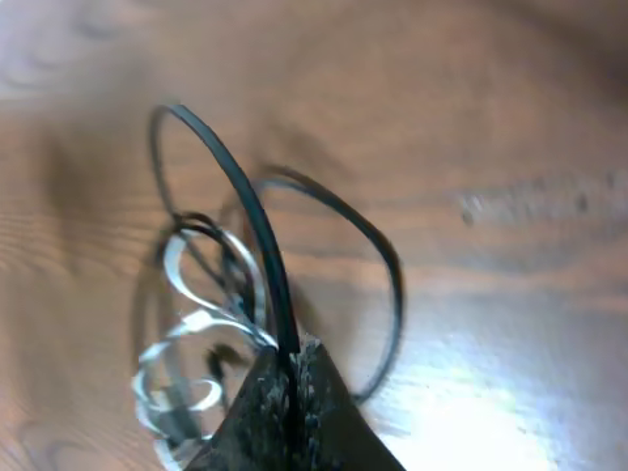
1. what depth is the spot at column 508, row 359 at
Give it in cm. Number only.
19.6
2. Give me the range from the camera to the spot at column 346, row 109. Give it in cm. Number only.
23.3
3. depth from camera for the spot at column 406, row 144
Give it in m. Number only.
0.216
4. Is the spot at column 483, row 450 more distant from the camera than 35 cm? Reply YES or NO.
NO
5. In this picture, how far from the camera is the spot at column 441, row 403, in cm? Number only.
21.4
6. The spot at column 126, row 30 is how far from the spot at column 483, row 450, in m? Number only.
0.385
